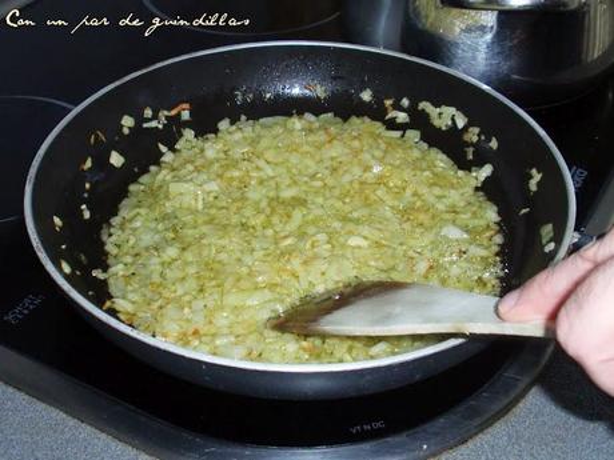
What's the biggest dimension of the frying pan rim in centimeters? Just the number. 22.5
So how far is the wooden spoon near (x=401, y=314) from the frying pan rim near (x=256, y=364) in centimeters? Just the number. 6.3
Give the depth of the frying pan rim relative to the camera. Give it in centimeters. Just the number. 44.3
